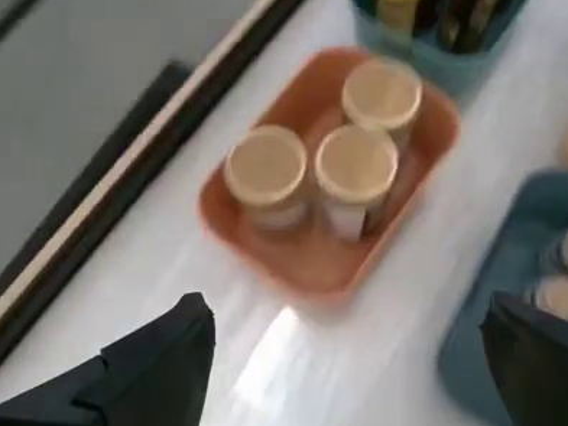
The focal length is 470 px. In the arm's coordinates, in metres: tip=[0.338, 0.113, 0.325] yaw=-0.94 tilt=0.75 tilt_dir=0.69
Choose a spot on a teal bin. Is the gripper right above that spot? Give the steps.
Teal bin: pixel (458, 72)
Going straight down, the gripper lands at: (337, 403)
Gap right in the picture ≈ 0.117 m
Gap up in the picture ≈ 0.275 m
Picture right, in the arm's axes = (cos(yaw), sin(yaw)) = (cos(-0.94), sin(-0.94)) = (0.590, -0.808)
Picture up, in the arm's axes = (-sin(yaw), cos(yaw)) = (0.808, 0.590)
Move = gap right × picture right + gap up × picture up = 0.117 × (0.590, -0.808) + 0.275 × (0.808, 0.590) = (0.291, 0.068) m
Target = tip + move = (0.338, 0.113) + (0.291, 0.068) = (0.629, 0.181) m
Distance to move = √(0.291² + 0.068²) = 0.299 m
Lined up (within 0.02 m)? 0.299 ≥ 0.02, so no
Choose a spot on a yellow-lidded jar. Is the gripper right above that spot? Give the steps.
Yellow-lidded jar: pixel (396, 18)
Going straight down, the gripper lands at: (337, 403)
Gap right in the picture ≈ 0.060 m
Gap up in the picture ≈ 0.315 m
Picture right, in the arm's axes = (cos(yaw), sin(yaw)) = (cos(-0.94), sin(-0.94)) = (0.590, -0.808)
Picture up, in the arm's axes = (-sin(yaw), cos(yaw)) = (0.808, 0.590)
Move = gap right × picture right + gap up × picture up = 0.060 × (0.590, -0.808) + 0.315 × (0.808, 0.590) = (0.290, 0.137) m
Target = tip + move = (0.338, 0.113) + (0.290, 0.137) = (0.628, 0.250) m
Distance to move = √(0.290² + 0.137²) = 0.321 m
Lined up (within 0.02 m)? 0.321 ≥ 0.02, so no
